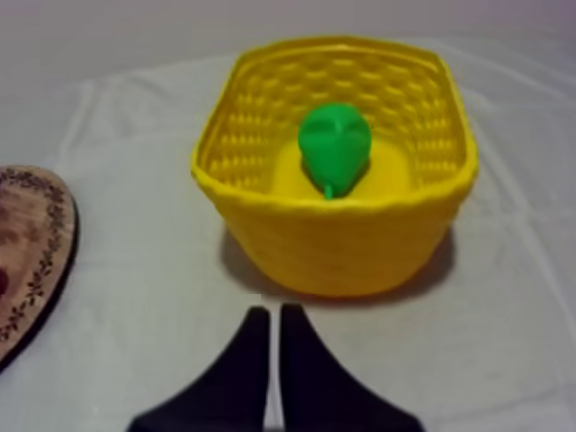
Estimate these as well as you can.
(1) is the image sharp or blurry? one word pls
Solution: Blurry
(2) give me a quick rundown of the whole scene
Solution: A yellow woven-look basket with a rounded green object inside sits on a pale, wrinkled cloth-like surface. Part of a brown wooden board with a dark decorative border shows at the left edge. Dark gripper fingers point in from the bottom.
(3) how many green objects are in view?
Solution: Just one
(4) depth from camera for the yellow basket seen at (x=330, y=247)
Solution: Approximately 26.3 cm.
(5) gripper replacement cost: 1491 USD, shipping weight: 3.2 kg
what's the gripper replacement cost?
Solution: The gripper replacement cost is 1491 USD.
